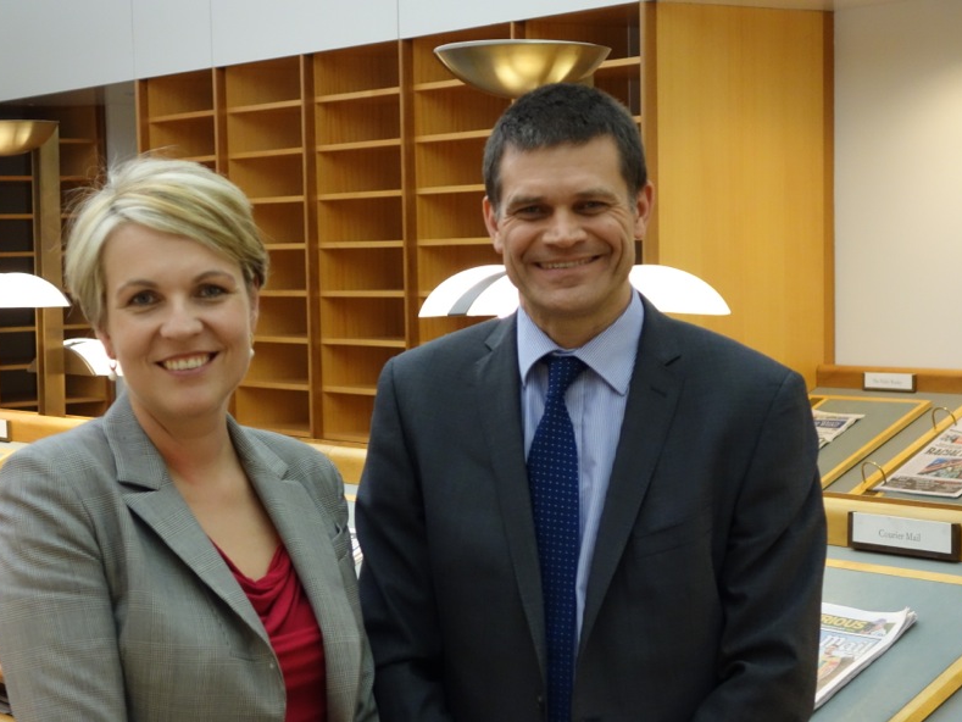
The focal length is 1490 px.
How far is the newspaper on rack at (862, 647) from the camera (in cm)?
220.1
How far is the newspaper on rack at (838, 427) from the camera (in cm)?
574.2
